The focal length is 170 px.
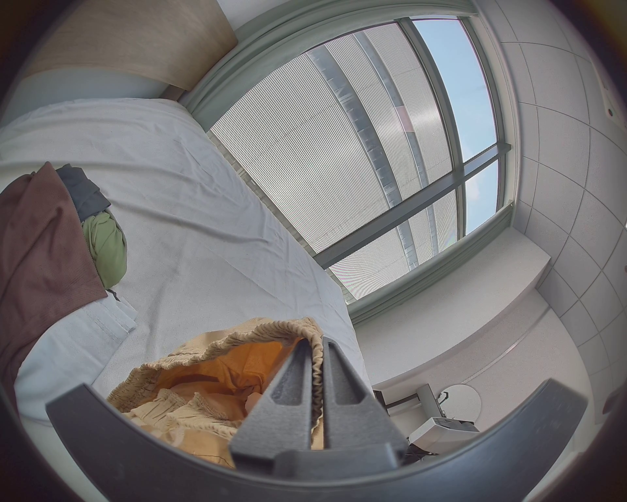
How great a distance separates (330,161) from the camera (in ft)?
3.668

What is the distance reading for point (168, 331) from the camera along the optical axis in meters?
0.236

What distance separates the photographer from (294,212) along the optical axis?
130.2 cm

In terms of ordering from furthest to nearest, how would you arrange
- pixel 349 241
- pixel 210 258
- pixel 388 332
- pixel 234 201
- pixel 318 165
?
pixel 388 332 → pixel 349 241 → pixel 318 165 → pixel 234 201 → pixel 210 258

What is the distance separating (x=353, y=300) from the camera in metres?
1.928

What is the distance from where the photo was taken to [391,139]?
1073 millimetres

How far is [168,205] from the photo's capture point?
36.3cm

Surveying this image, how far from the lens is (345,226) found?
4.824 feet

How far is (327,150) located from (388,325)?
6.467 ft

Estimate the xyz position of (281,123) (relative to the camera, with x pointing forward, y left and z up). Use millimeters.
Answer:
(910, 206, 812)

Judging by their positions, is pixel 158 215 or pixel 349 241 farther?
pixel 349 241

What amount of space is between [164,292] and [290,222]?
1.126 metres

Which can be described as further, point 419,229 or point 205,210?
point 419,229

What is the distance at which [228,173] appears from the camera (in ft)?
2.649

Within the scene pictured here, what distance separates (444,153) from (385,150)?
66.9 cm

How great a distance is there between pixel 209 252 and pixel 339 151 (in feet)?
3.514

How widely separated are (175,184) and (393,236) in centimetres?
159.9

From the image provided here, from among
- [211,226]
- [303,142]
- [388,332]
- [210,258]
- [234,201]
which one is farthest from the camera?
[388,332]

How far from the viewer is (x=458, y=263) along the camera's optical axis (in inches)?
67.81

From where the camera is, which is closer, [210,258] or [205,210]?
[210,258]

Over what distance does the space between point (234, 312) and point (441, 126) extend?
189.5 centimetres

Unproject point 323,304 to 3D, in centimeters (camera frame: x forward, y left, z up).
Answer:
(102.9, -6.2, -33.0)

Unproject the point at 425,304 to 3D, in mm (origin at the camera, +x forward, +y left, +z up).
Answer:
(1772, -1360, -646)
